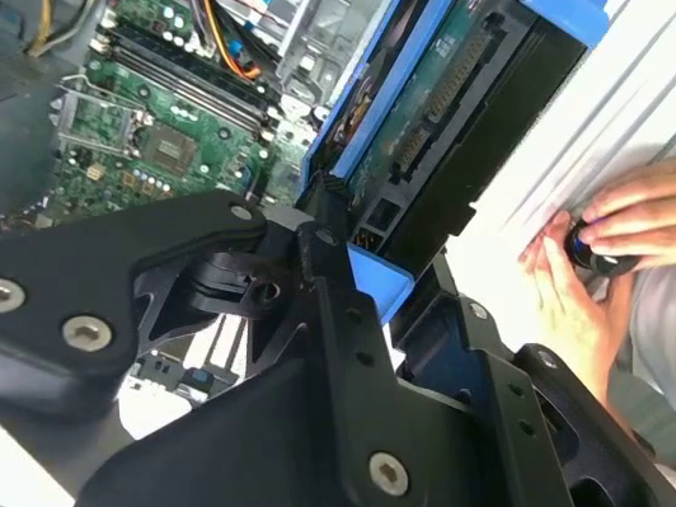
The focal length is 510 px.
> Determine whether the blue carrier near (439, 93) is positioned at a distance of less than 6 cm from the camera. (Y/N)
N
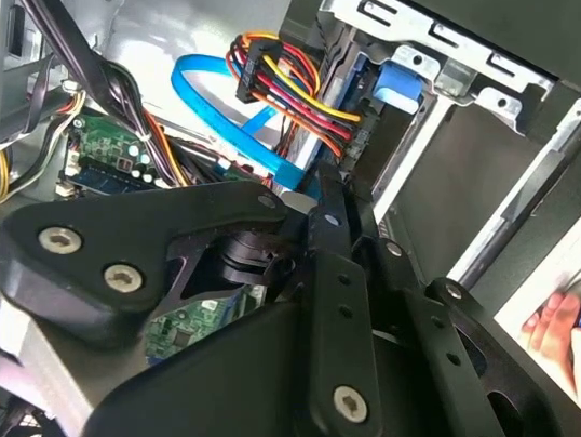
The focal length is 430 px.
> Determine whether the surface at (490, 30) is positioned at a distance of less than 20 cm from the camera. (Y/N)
Y
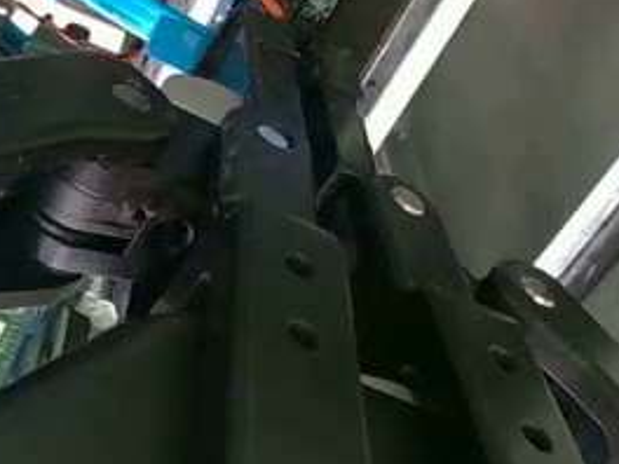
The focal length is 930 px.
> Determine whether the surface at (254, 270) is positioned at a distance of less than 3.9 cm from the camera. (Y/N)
N
